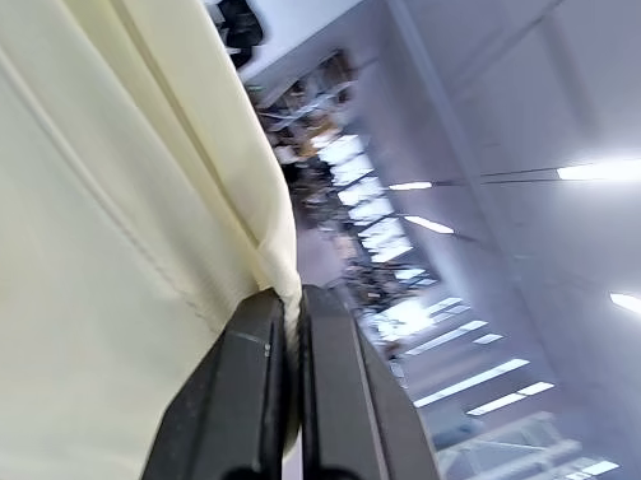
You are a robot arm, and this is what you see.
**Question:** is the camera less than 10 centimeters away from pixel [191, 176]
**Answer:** yes

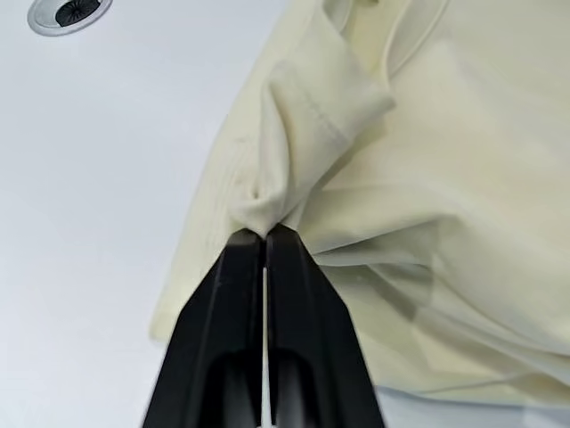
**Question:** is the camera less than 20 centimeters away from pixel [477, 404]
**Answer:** yes

